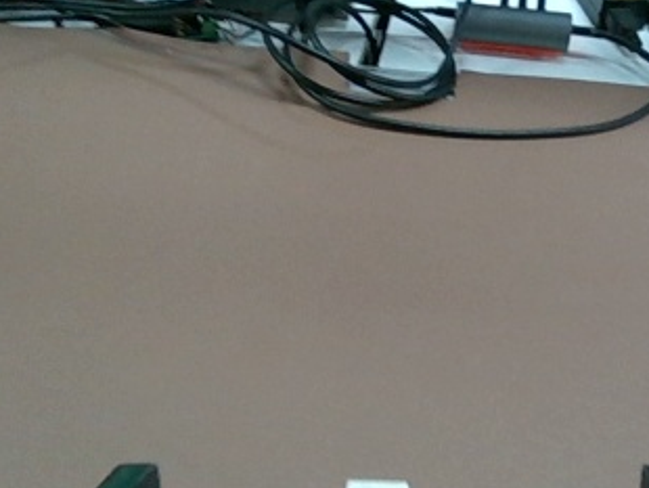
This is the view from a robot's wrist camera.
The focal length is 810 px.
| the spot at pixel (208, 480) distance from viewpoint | 357 mm |
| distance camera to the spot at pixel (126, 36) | 643 mm |
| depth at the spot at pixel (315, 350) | 407 mm |
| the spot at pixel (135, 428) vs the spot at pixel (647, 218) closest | the spot at pixel (135, 428) |
